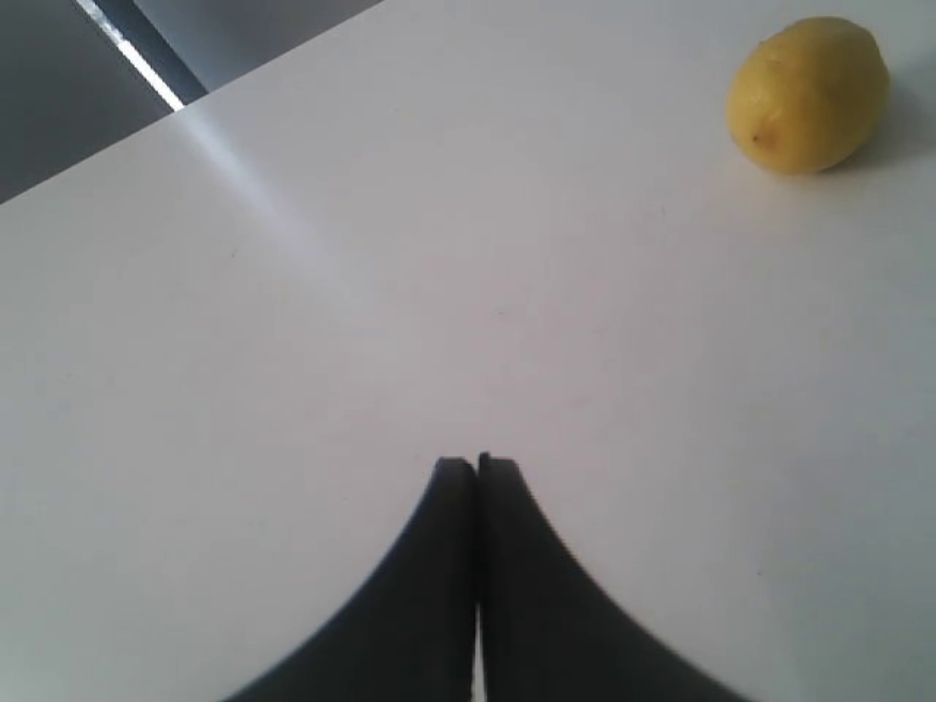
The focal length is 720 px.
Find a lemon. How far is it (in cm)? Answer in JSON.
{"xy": [808, 95], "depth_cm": 26.7}
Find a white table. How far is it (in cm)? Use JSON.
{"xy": [440, 293], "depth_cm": 36.1}
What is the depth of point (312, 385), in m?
0.36
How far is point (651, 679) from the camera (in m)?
0.06
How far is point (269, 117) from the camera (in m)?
0.63
